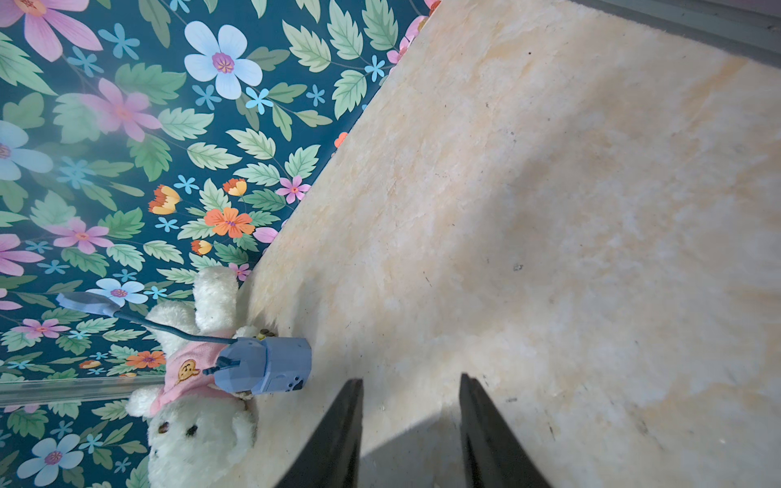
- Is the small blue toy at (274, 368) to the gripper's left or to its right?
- Left
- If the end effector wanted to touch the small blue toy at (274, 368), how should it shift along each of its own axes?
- Left by 15.2cm, down by 18.3cm and forward by 15.9cm
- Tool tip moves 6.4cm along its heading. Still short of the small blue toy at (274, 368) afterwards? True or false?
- True
